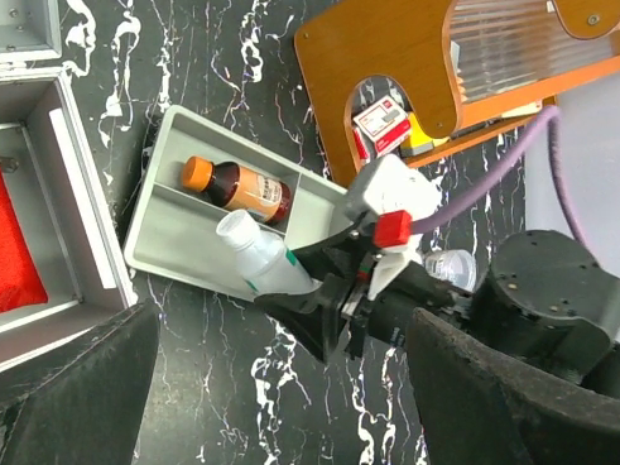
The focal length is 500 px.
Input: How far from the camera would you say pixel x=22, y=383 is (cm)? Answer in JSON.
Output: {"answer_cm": 8.1}
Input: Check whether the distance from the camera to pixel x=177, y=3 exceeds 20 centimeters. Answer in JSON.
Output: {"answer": true}
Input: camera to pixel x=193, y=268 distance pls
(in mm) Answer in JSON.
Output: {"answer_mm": 456}
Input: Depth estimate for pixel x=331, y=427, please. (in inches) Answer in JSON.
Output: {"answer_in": 21.9}
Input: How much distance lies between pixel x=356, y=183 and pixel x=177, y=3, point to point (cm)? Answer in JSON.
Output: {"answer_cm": 29.1}
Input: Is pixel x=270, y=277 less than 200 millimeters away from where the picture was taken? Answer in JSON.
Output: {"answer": false}
